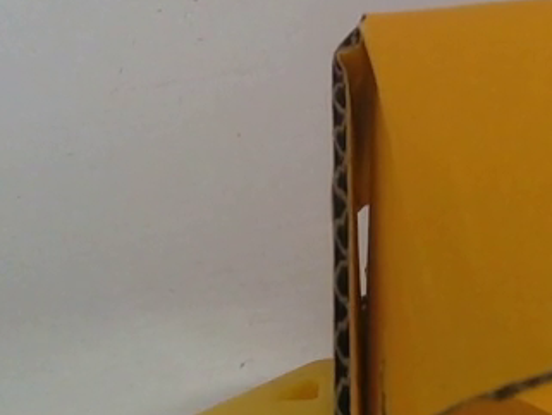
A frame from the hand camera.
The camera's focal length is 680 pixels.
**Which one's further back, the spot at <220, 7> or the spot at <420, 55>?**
The spot at <220, 7>

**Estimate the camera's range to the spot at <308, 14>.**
21.5 cm

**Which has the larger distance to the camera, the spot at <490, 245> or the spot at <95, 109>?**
The spot at <95, 109>

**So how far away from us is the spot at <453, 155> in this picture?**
7.0 cm

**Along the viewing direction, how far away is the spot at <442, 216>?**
6.6 cm

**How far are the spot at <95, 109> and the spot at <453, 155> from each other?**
16.8 cm

